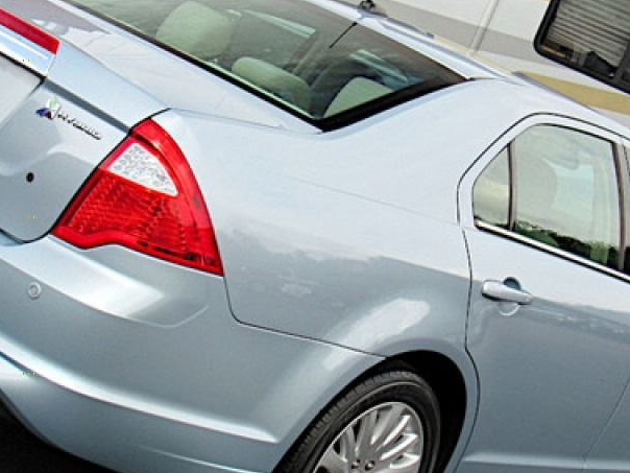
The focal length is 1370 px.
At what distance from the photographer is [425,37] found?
495cm

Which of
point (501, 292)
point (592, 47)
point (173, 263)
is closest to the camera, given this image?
point (173, 263)

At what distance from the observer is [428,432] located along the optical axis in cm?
416

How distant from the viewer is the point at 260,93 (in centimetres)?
395

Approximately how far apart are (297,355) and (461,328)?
64 cm

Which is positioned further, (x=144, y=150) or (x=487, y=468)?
(x=487, y=468)

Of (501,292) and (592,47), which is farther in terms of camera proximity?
(592,47)

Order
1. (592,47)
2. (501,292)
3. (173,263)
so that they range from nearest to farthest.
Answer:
(173,263) → (501,292) → (592,47)

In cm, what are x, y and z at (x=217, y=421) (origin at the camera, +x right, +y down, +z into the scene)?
(-25, 48, 354)

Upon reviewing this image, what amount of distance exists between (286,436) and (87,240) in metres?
0.76

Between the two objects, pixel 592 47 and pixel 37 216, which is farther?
pixel 592 47

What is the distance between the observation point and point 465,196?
13.5 ft

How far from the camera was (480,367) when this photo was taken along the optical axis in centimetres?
416

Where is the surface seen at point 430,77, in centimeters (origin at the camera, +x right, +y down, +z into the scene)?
(37, -51, 437)

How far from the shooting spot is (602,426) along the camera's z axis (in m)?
4.86

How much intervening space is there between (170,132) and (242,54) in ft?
2.93

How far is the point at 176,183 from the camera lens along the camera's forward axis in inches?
133

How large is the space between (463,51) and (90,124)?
6.37ft

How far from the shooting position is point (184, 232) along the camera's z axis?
3.38 meters

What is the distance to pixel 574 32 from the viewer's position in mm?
11244

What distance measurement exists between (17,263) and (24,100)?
0.45 m

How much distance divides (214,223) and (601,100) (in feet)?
27.4

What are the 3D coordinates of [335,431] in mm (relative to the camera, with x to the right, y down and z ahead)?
(56, 541, 3791)
